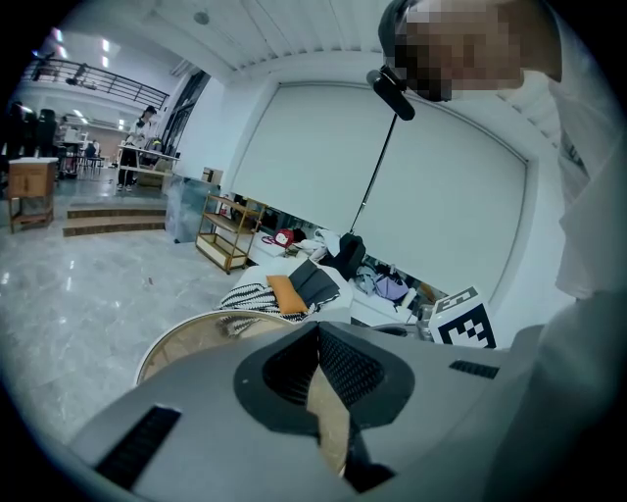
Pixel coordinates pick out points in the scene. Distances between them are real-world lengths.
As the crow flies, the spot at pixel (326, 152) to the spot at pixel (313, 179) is 1 foot.
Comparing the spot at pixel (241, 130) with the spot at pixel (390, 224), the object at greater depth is the spot at pixel (241, 130).
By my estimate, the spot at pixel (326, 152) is 5 feet from the camera.
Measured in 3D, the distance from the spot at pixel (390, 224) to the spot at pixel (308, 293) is 3 feet.
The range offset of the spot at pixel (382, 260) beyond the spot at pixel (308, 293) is 1 foot.
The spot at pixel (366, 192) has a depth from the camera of 5 feet.
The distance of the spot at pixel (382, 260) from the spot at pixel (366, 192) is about 2 feet.
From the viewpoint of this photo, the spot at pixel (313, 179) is 5 feet away.
